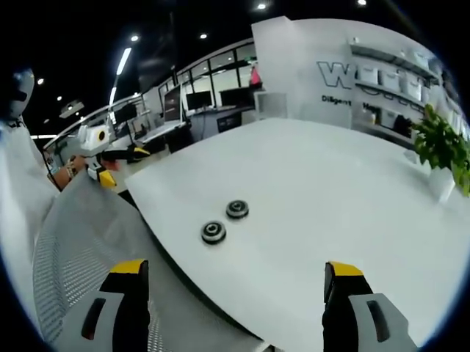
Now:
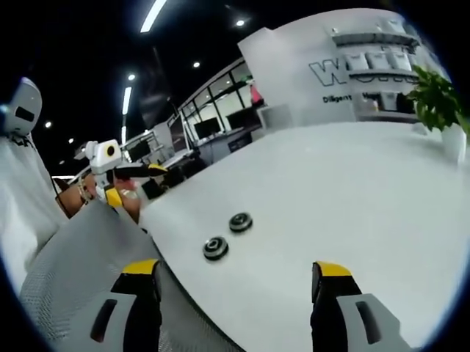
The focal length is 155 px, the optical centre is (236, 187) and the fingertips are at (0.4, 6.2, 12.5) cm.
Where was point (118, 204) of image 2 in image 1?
[111, 185]
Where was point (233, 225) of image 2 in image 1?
[230, 211]
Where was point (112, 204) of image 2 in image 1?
[105, 185]
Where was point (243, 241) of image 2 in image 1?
[241, 229]
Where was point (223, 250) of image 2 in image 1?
[221, 236]
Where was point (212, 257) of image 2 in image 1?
[210, 241]
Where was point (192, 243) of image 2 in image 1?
[185, 223]
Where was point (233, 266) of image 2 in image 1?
[232, 252]
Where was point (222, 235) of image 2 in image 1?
[219, 219]
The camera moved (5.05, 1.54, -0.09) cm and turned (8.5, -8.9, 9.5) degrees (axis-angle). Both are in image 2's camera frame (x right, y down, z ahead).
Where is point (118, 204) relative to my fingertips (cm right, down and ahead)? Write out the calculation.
Same point in image 1: (111, 185)
Lens distortion: too large to triangulate
Depth ~ 21.7 cm
Right of the camera ~ -21.1 cm
Down from the camera ~ 3.2 cm
Offset = (right, down, depth) - fingertips = (-21.1, 3.2, 21.7) - (0.4, 6.2, 12.5) = (-21.5, -3.0, 9.2) cm
Between the fingers? no
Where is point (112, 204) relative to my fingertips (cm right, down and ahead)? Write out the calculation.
Same point in image 1: (105, 185)
Lens distortion: too large to triangulate
Depth ~ 21.7 cm
Right of the camera ~ -22.8 cm
Down from the camera ~ 3.2 cm
Offset = (right, down, depth) - fingertips = (-22.8, 3.2, 21.7) - (0.4, 6.2, 12.5) = (-23.2, -3.0, 9.2) cm
Between the fingers? no
